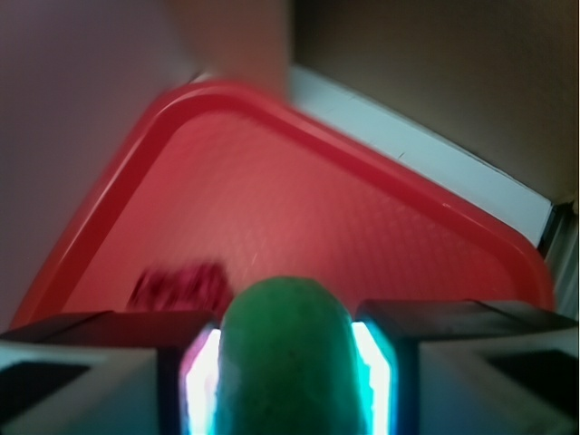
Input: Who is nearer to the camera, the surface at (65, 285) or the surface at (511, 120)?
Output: the surface at (511, 120)
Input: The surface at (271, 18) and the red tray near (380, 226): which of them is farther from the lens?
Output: the red tray near (380, 226)
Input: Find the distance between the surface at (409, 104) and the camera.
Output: 21 cm
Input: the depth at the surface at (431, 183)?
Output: 19 cm
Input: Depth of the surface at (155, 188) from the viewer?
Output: 21 cm
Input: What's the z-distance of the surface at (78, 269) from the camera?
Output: 21 cm
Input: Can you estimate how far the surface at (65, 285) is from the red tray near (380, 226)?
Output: 23 cm
